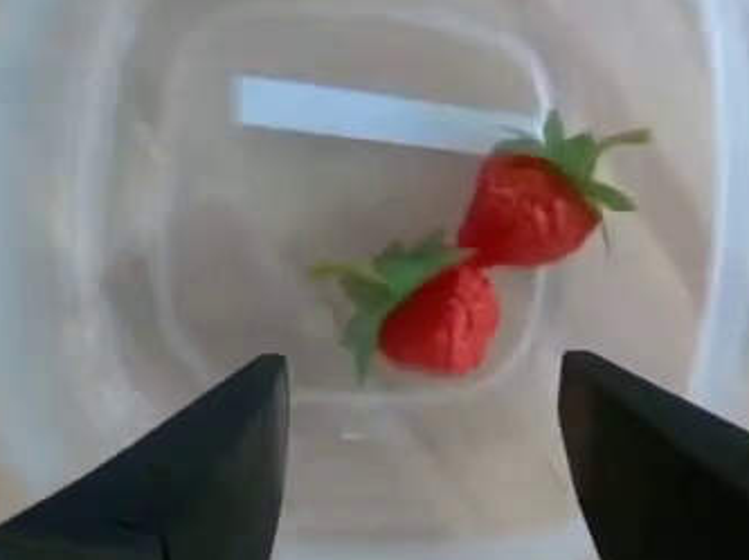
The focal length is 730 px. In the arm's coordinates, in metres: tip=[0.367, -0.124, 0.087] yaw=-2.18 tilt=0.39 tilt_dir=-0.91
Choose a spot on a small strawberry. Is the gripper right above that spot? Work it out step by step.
Small strawberry: at (423, 293)
Spot straight below the gripper: (365, 337)
Offset right in the image ≈ 0.014 m
Offset up in the image ≈ 0.012 m
Image right, in the arm's axes = (cos(yaw), sin(yaw)) = (cos(-2.18), sin(-2.18)) = (-0.572, -0.820)
Image up, in the arm's axes = (-sin(yaw), cos(yaw)) = (0.820, -0.572)
Move = offset right × image right + offset up × image up = 0.014 × (-0.572, -0.820) + 0.012 × (0.820, -0.572) = (0.002, -0.018) m
New position = tip + move = (0.367, -0.124) + (0.002, -0.018) = (0.369, -0.142) m
Length of the move = √(0.002² + (-0.018)²) = 0.018 m
Lined up (within 0.02 m)? 0.018 < 0.02, so yes
